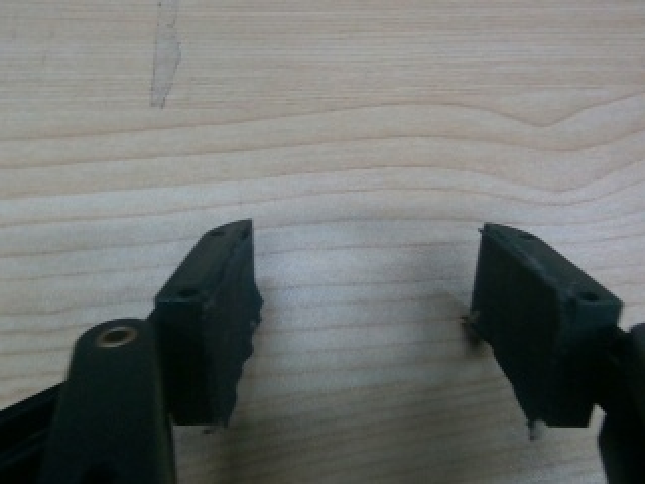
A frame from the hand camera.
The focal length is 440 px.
From where the picture was taken, the spot at pixel (541, 79) is about 14.8 centimetres away.
The vector from the spot at pixel (589, 438) to the spot at pixel (416, 335) has a length of 4.3 centimetres.
Between the spot at pixel (180, 180) and the spot at pixel (416, 335), the nearer to the camera turns out to be the spot at pixel (416, 335).
